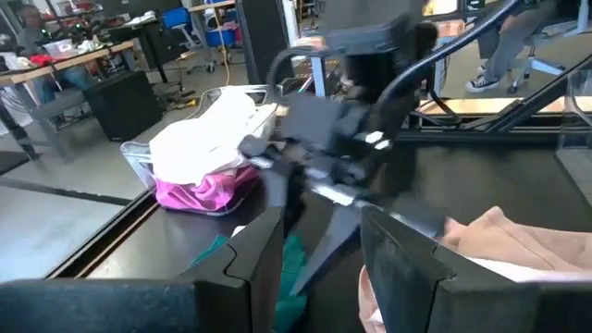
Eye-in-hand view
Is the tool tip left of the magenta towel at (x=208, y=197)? no
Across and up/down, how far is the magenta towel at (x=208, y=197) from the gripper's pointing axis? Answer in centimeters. Move the gripper 14 cm left and 13 cm down.
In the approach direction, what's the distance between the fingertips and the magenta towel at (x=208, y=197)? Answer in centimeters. It's 29 cm.
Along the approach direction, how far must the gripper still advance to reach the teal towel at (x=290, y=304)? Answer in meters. 0.12 m from the fingertips.
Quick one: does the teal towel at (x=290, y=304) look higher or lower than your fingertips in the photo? The teal towel at (x=290, y=304) is lower in the photo.
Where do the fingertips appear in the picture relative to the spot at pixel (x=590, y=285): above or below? In the picture, the fingertips are above the spot at pixel (x=590, y=285).
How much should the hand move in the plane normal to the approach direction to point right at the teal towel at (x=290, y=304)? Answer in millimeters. Aligning the claw with the teal towel at (x=290, y=304) in the gripper frame takes 17 mm left and 153 mm down.
